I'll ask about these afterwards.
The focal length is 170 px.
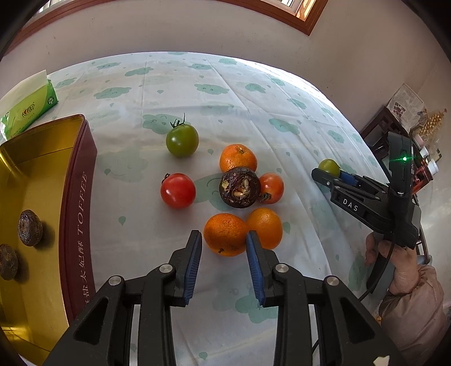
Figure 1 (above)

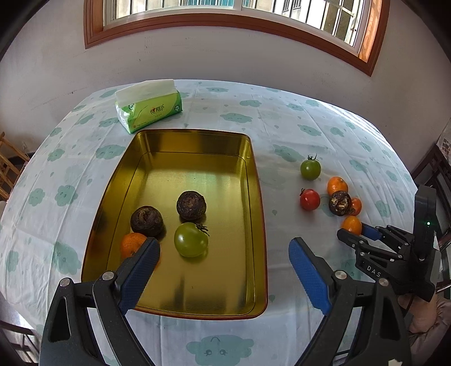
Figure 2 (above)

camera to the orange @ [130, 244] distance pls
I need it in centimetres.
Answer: 15.0 centimeters or so.
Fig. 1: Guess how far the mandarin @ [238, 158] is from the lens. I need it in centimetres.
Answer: Estimated at 17.1 centimeters.
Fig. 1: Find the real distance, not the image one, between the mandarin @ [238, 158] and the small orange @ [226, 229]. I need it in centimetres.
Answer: About 7.7 centimeters apart.
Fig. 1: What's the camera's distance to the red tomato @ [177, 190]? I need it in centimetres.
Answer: That's 14.1 centimeters.
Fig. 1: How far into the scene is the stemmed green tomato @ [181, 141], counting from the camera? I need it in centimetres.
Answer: The camera is 16.6 centimeters from the stemmed green tomato @ [181, 141].
